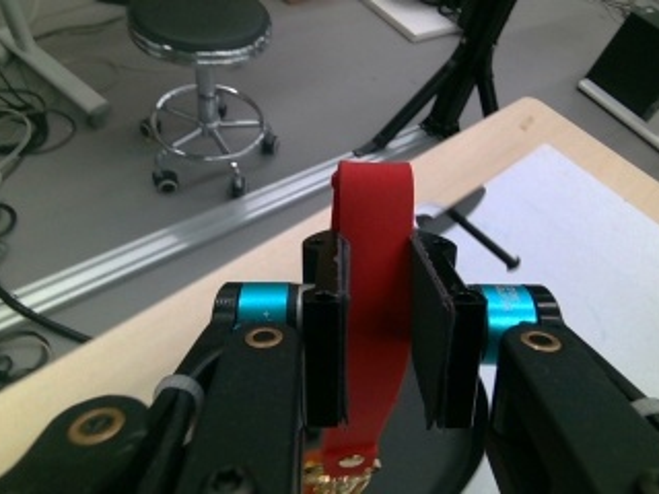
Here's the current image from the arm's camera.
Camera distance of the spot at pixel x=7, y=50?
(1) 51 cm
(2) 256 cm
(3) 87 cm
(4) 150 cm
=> 4
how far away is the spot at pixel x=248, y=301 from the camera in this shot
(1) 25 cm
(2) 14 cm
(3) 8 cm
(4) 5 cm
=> 3
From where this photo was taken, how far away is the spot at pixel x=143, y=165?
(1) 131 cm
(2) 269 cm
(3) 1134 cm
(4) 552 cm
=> 1
